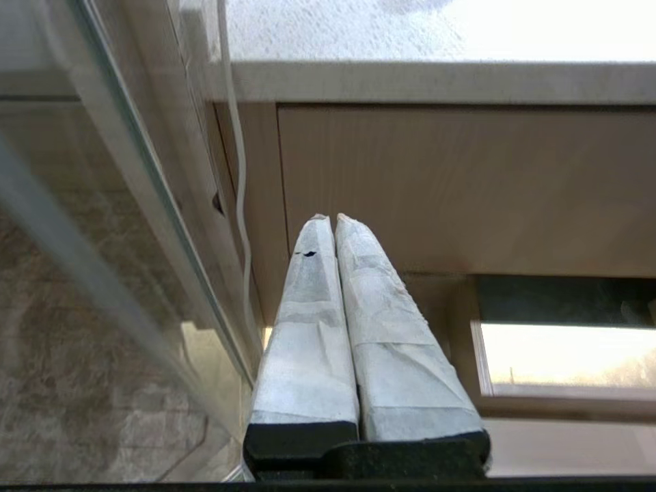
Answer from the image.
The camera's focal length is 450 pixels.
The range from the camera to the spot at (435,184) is 496 mm.
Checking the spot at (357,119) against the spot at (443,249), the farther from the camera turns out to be the spot at (443,249).
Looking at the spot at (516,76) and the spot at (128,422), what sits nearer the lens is the spot at (516,76).
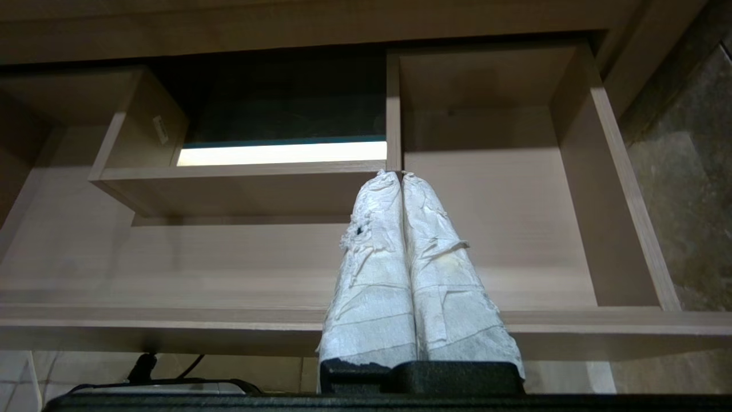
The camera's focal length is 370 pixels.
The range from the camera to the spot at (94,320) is 319 mm.
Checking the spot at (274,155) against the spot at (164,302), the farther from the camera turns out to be the spot at (274,155).
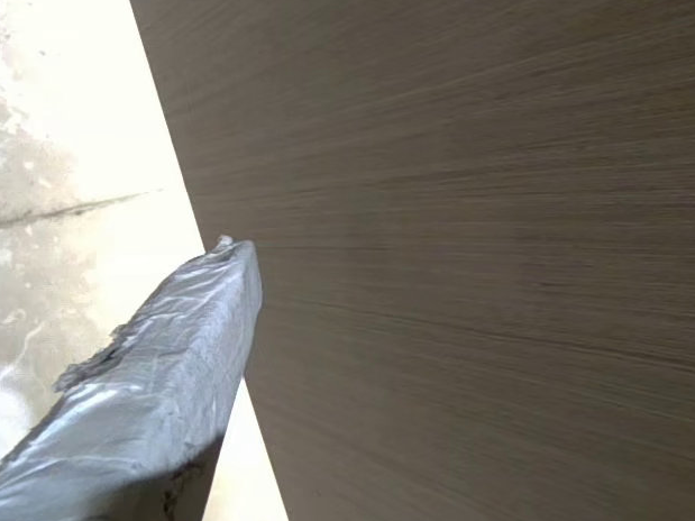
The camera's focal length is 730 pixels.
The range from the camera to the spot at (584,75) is 113 mm.
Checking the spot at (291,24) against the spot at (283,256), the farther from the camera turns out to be the spot at (283,256).
